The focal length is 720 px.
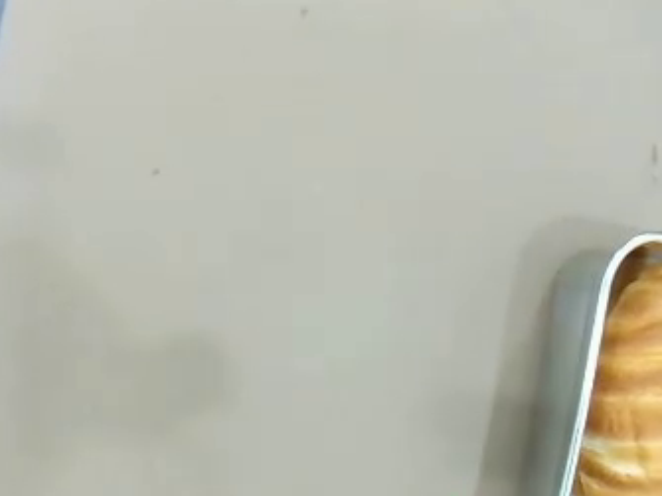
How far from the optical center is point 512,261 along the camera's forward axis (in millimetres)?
331

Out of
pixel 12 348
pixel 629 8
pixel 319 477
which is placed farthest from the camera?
pixel 629 8

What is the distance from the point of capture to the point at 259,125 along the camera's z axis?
303mm

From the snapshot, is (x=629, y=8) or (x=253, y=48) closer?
(x=253, y=48)

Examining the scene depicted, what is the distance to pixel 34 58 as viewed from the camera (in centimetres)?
28.1

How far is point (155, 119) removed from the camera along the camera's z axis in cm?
29.3

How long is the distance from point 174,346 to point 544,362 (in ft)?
0.58

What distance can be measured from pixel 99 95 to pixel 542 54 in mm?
206

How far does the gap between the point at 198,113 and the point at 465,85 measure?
0.12 metres

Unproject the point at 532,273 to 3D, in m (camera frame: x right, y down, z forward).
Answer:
(0.096, 0.011, 0.334)

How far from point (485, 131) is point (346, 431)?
15.2cm

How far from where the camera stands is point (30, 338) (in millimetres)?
283

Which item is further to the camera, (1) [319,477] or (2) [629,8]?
(2) [629,8]

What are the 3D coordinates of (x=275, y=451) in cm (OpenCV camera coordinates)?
(-2.4, 9.0, 30.9)

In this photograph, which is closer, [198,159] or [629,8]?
[198,159]

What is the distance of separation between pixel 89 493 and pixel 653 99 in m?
0.34

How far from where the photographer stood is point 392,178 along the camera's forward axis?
0.32 meters

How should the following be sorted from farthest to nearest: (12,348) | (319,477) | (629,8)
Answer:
(629,8) → (319,477) → (12,348)

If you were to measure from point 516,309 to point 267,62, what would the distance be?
16.0cm

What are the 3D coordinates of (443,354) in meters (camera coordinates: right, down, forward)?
(0.052, 0.048, 0.325)

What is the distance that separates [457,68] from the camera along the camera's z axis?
0.32 metres

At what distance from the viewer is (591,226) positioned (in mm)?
340

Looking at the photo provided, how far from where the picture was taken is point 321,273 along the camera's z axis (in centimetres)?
31.1
